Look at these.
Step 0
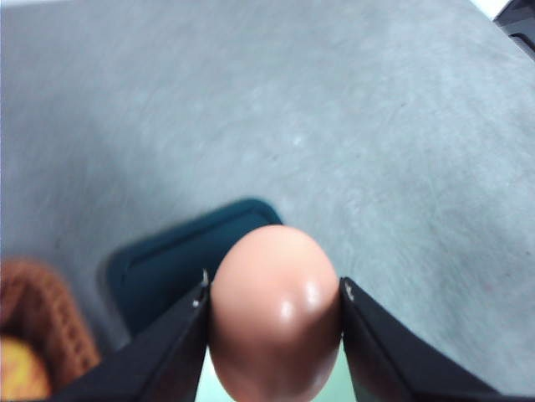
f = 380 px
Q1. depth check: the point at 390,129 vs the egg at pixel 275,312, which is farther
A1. point at 390,129

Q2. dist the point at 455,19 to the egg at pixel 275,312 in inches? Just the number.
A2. 30.8

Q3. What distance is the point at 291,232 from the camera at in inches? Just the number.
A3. 4.6

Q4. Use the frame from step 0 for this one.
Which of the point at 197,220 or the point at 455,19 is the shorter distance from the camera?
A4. point at 197,220

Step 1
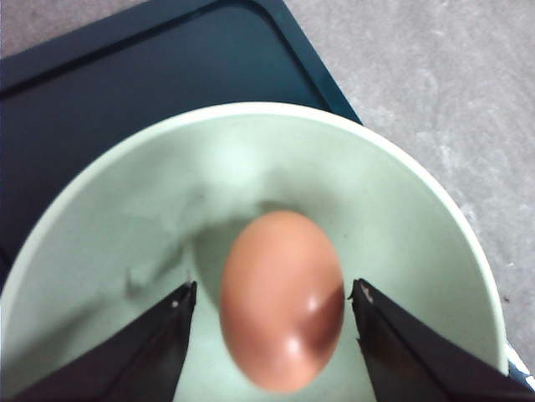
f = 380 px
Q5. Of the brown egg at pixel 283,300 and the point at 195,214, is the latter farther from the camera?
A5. yes

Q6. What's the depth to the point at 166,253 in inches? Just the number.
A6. 5.5

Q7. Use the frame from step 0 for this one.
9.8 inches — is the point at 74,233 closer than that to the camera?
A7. no

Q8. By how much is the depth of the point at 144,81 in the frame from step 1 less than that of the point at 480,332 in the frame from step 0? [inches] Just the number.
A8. 9.0

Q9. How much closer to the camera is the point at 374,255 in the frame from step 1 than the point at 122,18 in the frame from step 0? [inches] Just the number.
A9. 12.8

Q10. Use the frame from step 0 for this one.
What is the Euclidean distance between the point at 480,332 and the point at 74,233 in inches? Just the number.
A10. 15.8

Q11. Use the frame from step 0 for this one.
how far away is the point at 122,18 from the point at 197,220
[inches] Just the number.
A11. 11.5

